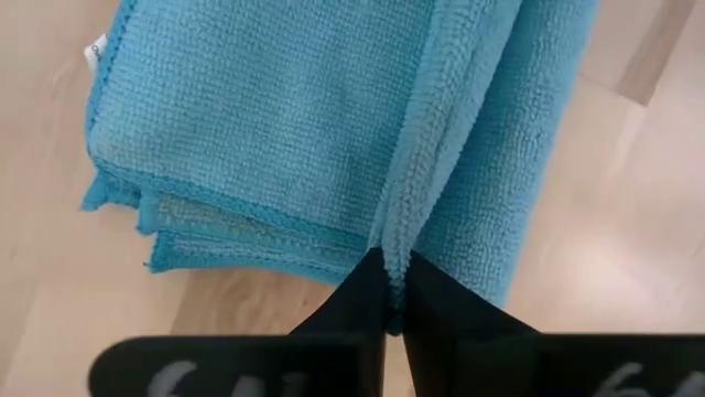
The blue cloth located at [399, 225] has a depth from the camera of 3.9 in.
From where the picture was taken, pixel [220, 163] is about 4.2 in away.
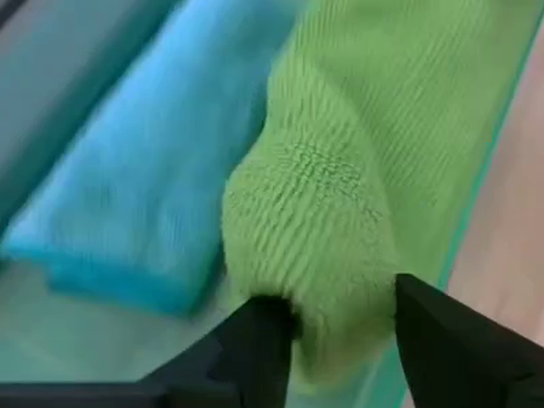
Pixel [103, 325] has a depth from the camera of 7.5 in.
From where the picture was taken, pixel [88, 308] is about 7.7 in away.
